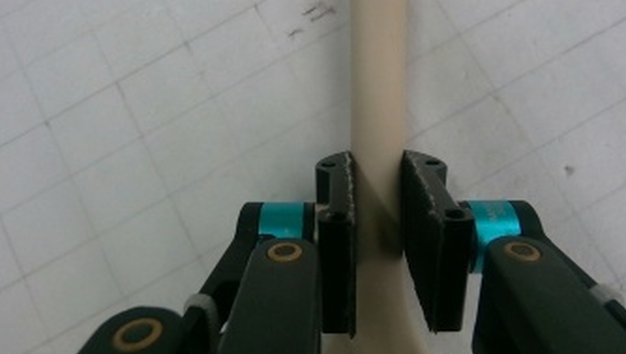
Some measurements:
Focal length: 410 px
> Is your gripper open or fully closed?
It is partly open, with its jaws on either side of a beige rod-like object.
> Calculate the distance from the spot near <379, 70> to the spot at pixel <45, 291>. In inches, please. Roughly is fine. Just the number.
4
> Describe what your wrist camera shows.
A long, smooth, beige rod-like object runs from the top of the view down between the two black jaws of my gripper. Behind it is a pale grey-white surface marked with a grid of thin lines, with a few dark marks near the top. The gripper's black linkages, with teal parts and brass-coloured rings, fill the lower part of the view.
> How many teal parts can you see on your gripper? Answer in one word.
Two
